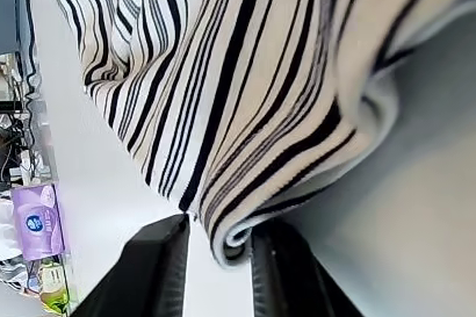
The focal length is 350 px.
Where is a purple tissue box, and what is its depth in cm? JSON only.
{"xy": [35, 203], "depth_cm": 66.4}
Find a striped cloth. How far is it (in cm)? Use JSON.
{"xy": [244, 35], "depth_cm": 9.0}
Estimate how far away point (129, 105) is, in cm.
16.0
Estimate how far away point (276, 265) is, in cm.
7.1
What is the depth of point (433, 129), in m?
0.063
